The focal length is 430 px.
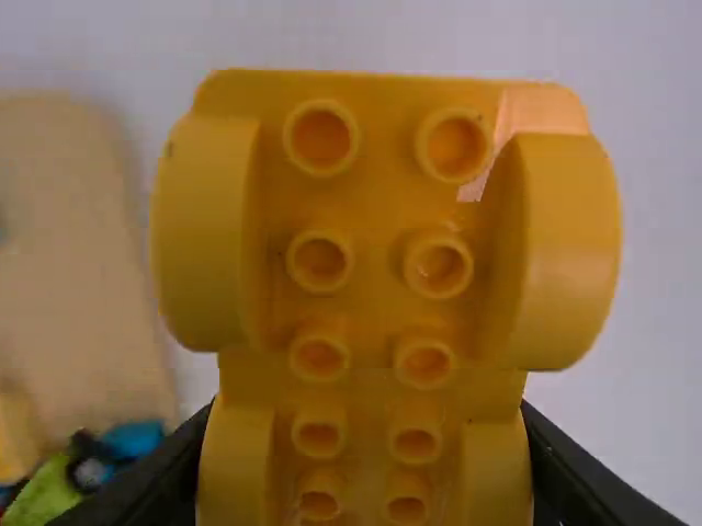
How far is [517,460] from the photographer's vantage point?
6.7cm

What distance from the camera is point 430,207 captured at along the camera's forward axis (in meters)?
0.061

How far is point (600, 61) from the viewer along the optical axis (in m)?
0.211

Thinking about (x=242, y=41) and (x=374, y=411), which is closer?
(x=374, y=411)

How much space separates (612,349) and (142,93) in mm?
289

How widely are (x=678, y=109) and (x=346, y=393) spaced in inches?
9.48

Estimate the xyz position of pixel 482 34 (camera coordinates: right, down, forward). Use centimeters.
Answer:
(6.0, -11.4, 20.9)

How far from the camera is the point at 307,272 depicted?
62 millimetres

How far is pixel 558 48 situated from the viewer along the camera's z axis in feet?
0.689

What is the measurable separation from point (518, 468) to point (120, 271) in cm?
22.8

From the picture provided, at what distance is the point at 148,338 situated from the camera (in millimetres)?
238

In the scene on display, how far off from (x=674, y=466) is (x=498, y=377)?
0.275 meters

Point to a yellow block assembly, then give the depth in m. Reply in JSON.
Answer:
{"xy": [378, 218], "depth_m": 0.062}

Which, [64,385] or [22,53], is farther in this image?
[64,385]

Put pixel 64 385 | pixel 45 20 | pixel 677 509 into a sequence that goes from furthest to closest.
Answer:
1. pixel 677 509
2. pixel 64 385
3. pixel 45 20

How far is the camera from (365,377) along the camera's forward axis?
0.071 meters

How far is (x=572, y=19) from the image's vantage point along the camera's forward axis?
207mm

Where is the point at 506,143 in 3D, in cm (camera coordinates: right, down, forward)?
(2.1, -1.8, 6.0)
